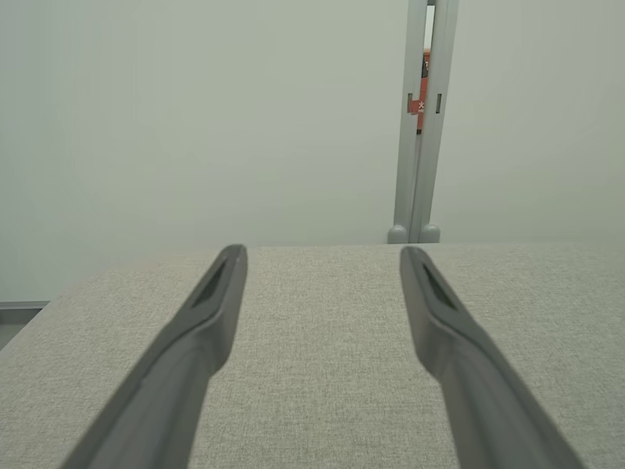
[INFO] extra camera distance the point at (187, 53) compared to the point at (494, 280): 27.7cm
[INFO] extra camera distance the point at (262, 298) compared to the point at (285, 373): 8.5cm
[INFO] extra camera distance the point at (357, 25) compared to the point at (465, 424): 57.3cm
